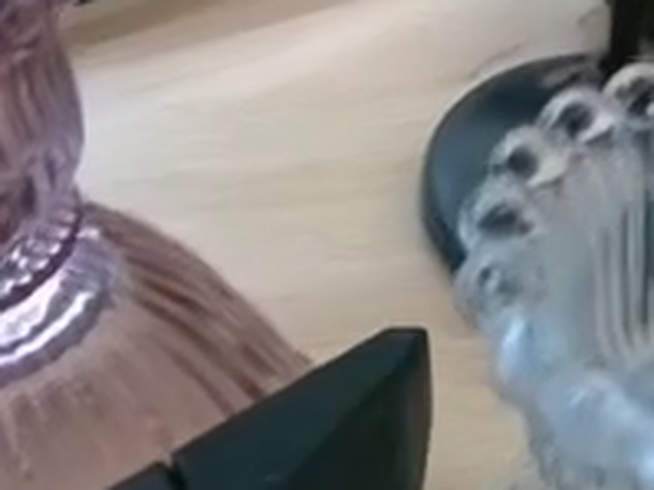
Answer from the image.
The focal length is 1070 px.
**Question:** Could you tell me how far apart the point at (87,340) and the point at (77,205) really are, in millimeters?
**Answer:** 16 mm

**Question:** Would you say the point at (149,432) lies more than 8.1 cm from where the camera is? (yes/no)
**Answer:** Yes

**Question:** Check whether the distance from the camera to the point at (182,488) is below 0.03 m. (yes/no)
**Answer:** No

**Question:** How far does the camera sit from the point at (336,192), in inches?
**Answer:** 8.2 in

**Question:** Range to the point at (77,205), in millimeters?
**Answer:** 122 mm

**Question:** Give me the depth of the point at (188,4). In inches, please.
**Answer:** 13.2 in

